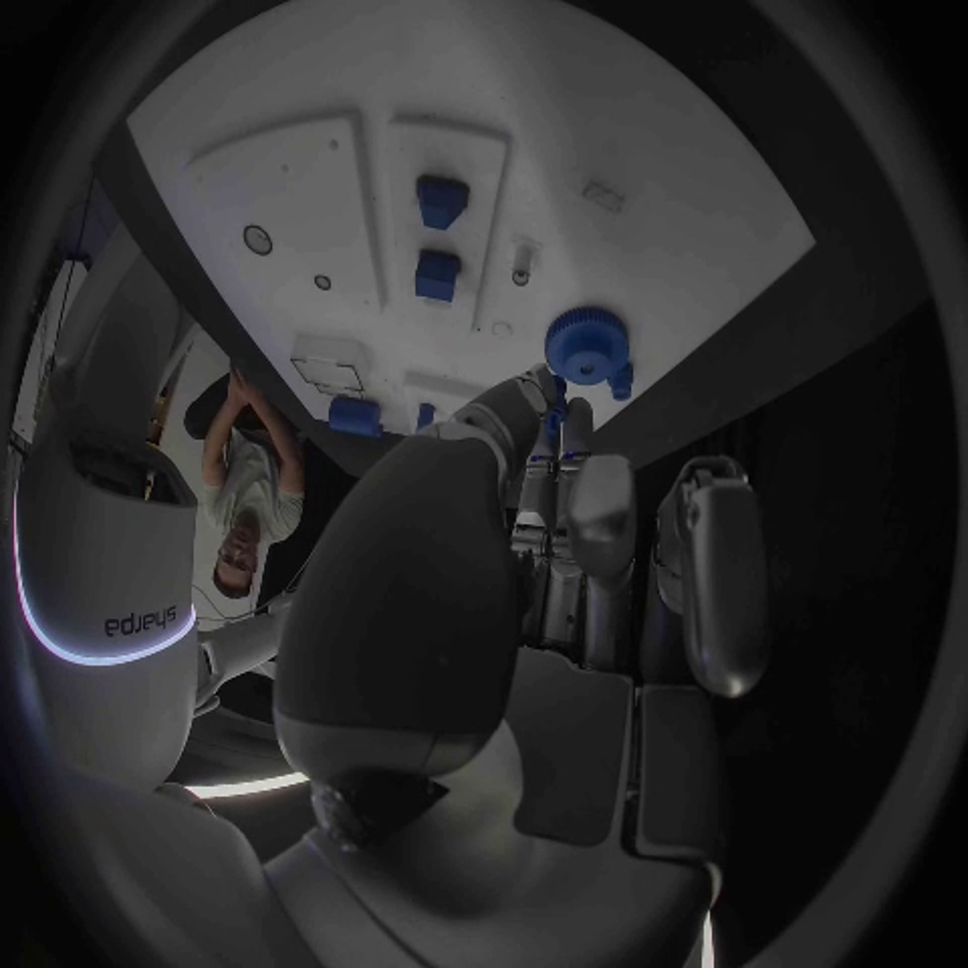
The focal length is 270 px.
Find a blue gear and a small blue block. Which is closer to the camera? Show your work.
Blue gear: pixel (585, 347), depth: about 15.8 cm
Small blue block: pixel (434, 271), depth: about 12.5 cm
Compare the depths: 12.5 < 15.8
Answer: small blue block
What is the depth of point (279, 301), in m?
0.15
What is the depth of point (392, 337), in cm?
20.3
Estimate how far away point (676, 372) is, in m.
0.17
